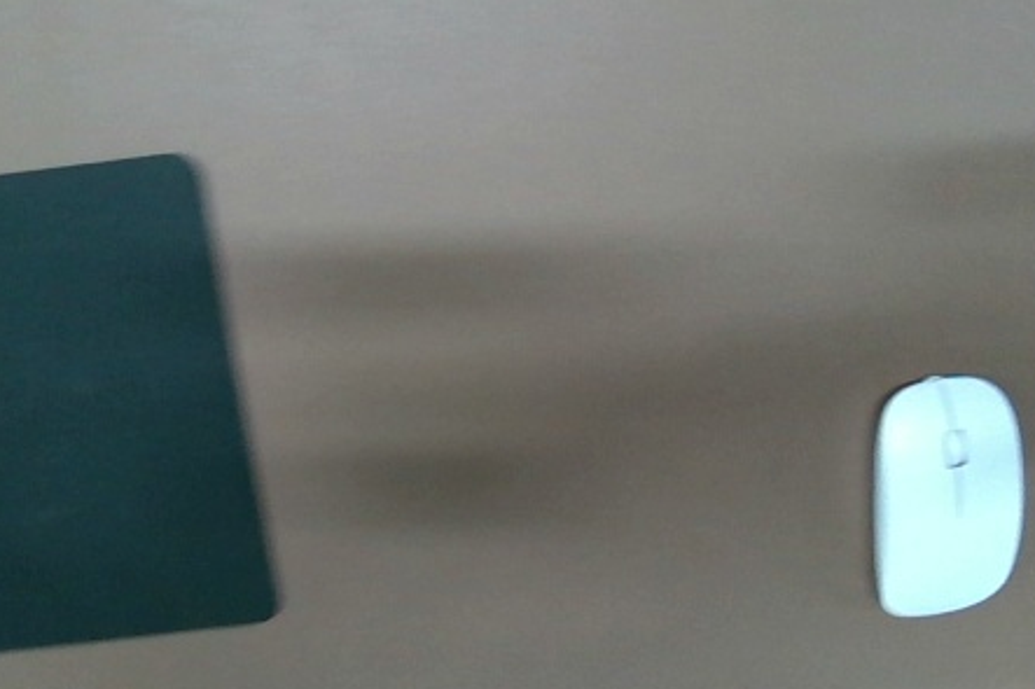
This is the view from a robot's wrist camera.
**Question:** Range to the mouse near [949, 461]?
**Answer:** 37.7 centimeters

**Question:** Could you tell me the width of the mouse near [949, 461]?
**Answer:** 6.5 centimeters

